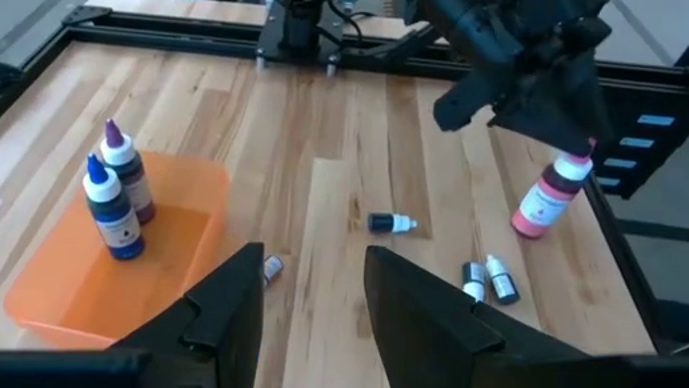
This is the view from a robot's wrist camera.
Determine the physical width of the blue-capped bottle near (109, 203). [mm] 31 mm
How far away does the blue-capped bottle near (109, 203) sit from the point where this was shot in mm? 360 mm
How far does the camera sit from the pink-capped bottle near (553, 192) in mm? 408 mm
